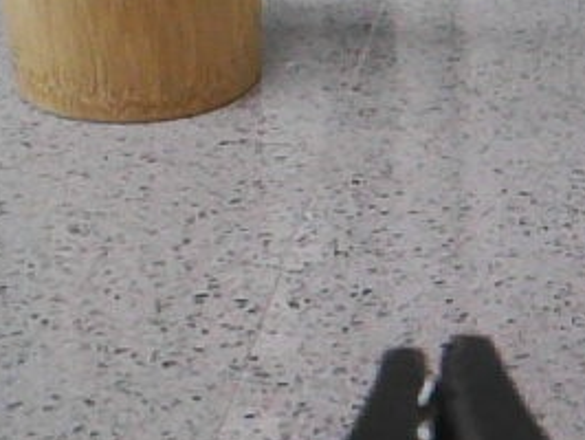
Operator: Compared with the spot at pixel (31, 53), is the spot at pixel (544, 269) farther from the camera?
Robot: no
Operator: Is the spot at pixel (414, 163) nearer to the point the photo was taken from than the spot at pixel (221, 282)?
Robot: no
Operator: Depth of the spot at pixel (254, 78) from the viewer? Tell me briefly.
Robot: 36.0 cm from the camera.
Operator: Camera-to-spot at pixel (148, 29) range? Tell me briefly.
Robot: Roughly 32.3 cm from the viewpoint.
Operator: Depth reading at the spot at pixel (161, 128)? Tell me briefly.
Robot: 33.6 cm.
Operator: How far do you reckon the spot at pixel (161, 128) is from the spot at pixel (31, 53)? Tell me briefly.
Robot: Around 4.5 cm, point to point.
